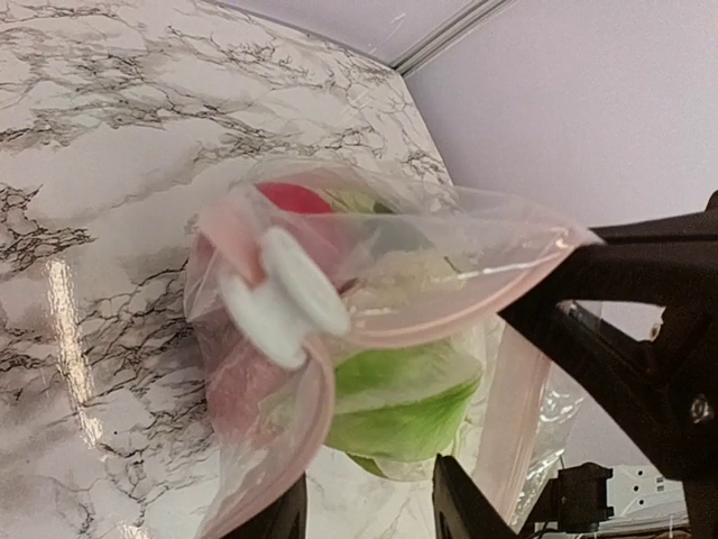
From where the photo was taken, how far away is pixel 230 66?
1.167 feet

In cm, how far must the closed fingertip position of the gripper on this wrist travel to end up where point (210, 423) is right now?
17.9

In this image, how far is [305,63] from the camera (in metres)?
0.456

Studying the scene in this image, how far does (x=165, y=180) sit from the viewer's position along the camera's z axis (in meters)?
0.265

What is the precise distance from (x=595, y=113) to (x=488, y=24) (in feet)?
0.874

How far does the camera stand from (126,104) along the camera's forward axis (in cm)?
25.5

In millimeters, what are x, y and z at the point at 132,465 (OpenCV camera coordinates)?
(-142, 115, 182)

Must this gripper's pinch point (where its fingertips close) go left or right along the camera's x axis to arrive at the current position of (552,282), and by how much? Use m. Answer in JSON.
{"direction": "right", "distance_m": 0.039}

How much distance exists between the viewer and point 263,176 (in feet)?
1.110

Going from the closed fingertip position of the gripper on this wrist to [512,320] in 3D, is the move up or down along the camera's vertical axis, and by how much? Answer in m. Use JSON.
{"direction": "up", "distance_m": 0.043}

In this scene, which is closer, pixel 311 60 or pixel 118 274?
pixel 118 274

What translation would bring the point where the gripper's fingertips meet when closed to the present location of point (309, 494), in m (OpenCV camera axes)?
(-0.045, 0.115, 0.165)

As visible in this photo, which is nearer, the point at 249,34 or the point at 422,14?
the point at 249,34

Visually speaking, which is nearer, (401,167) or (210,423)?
(210,423)

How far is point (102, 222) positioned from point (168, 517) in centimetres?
20.1

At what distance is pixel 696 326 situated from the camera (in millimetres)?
74

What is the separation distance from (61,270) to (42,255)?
0.017 metres

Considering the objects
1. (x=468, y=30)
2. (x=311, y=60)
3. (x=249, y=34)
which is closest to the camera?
(x=249, y=34)

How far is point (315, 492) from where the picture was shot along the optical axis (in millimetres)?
262

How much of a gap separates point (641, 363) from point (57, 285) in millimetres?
291

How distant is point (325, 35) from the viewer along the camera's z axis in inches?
21.37

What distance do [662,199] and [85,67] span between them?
0.732 m

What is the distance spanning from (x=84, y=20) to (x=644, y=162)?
739 mm

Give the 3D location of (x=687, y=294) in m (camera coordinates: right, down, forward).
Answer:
(0.065, 0.004, 0.058)

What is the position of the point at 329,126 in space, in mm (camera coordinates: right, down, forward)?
(-45, -186, 442)

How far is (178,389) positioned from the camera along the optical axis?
0.223 metres

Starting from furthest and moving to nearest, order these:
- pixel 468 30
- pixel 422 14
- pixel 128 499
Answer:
1. pixel 468 30
2. pixel 422 14
3. pixel 128 499
